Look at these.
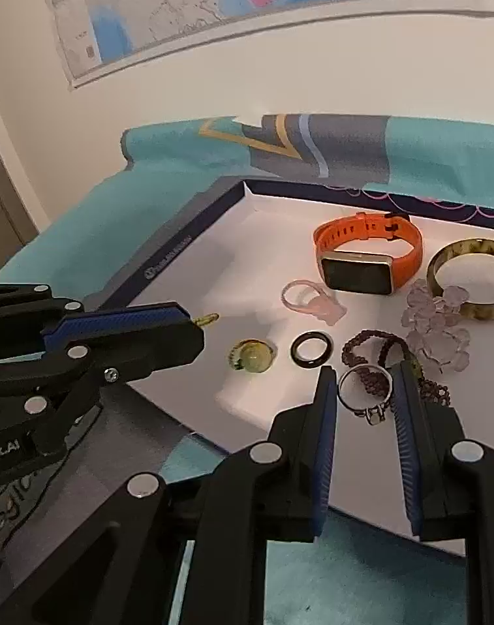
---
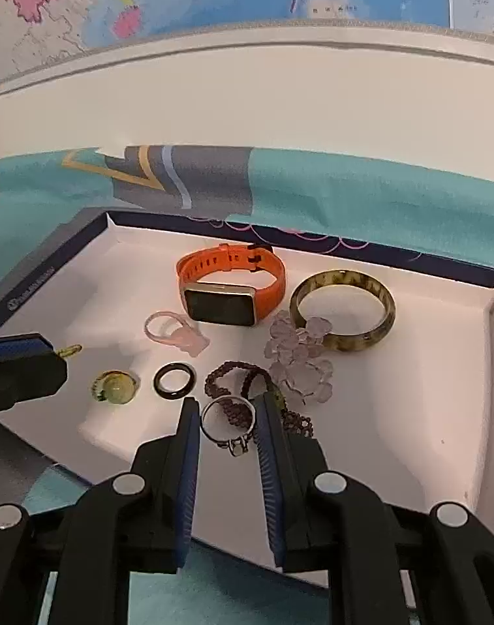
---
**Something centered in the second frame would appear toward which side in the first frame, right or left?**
Right

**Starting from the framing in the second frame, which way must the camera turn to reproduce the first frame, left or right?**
Left

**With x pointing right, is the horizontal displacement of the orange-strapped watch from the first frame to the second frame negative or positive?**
Negative

